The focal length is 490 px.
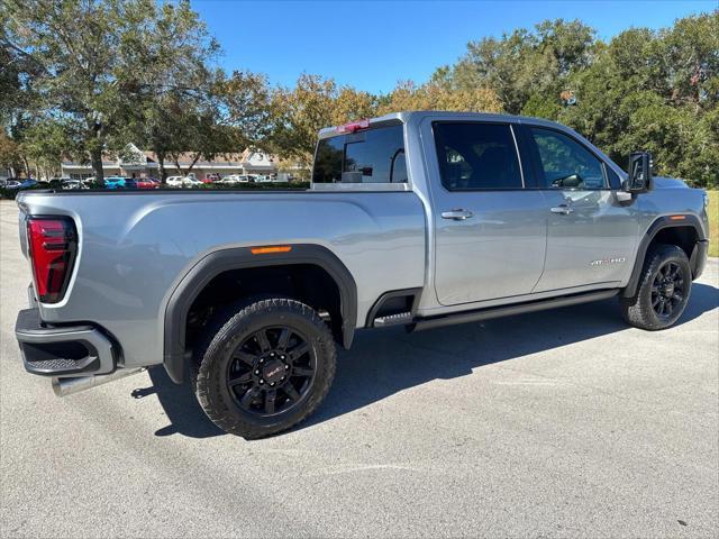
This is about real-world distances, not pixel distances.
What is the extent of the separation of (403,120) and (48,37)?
25.4 m

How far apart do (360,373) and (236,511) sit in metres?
1.80

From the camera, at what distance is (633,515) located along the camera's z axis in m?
2.34

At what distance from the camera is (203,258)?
105 inches

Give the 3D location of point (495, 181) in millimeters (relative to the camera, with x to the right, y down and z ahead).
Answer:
(1067, -689, 3838)

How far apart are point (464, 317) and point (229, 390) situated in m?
1.81

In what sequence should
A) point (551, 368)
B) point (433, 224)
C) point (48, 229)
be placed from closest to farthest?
point (48, 229) < point (433, 224) < point (551, 368)

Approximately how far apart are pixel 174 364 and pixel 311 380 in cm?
85

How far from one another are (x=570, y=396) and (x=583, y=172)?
6.55 feet

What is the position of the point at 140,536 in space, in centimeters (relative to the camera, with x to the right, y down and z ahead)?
(-98, 120, 221)

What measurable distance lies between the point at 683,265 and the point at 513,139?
2565 mm

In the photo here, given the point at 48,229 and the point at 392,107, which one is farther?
the point at 392,107

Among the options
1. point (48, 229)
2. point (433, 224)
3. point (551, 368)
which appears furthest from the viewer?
point (551, 368)

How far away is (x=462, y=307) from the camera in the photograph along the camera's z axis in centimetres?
372

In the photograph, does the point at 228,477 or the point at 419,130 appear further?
the point at 419,130

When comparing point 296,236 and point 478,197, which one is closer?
point 296,236

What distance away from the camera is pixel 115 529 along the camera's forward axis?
2.24 metres

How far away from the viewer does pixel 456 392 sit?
3.66 metres

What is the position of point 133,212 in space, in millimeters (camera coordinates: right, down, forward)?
(-1143, -287, 2480)

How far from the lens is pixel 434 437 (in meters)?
3.03

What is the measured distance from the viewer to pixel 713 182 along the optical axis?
1168 inches

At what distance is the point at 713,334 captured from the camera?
16.5 feet

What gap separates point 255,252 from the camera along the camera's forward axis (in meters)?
2.78
